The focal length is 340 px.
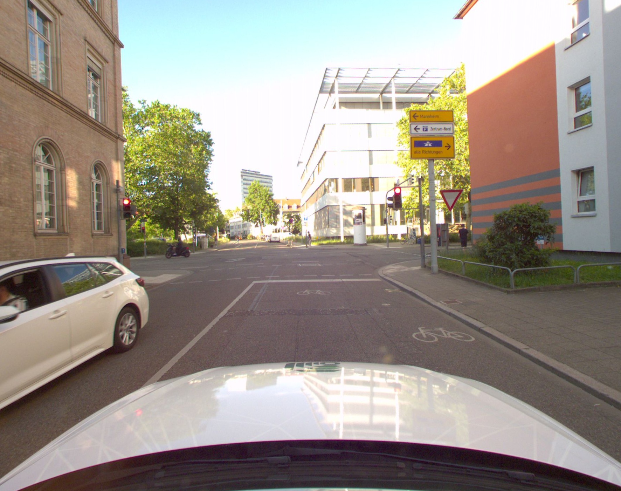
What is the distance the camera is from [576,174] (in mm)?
11334

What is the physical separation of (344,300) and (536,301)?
3.84 meters

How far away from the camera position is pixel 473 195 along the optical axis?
55.6 feet

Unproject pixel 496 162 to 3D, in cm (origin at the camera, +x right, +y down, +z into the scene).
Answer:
(831, -364, 1508)

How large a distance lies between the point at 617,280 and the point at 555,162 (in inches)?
237

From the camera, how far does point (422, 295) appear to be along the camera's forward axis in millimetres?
8235

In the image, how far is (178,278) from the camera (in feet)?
47.0

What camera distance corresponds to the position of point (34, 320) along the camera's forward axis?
11.0 ft

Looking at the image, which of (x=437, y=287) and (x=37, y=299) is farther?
(x=437, y=287)

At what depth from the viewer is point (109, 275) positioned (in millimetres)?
4914

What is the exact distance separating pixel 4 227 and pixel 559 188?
1671 cm

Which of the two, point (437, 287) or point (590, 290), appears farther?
point (437, 287)

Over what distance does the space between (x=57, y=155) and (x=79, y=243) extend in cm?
288

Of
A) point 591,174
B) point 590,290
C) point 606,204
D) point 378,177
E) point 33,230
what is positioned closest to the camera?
point 590,290

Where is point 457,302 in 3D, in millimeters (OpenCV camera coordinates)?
(3129, 1180, 7271)

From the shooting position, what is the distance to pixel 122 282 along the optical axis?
16.4 ft

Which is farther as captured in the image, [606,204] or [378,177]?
[378,177]

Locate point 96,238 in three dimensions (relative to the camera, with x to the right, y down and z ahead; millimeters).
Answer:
(-7979, -271, 12659)

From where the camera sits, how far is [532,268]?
303 inches

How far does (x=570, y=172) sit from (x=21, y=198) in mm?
16589

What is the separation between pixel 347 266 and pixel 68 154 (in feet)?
37.4

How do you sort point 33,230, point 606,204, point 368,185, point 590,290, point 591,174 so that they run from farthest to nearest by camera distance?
1. point 368,185
2. point 591,174
3. point 606,204
4. point 33,230
5. point 590,290

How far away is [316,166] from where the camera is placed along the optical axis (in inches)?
2251
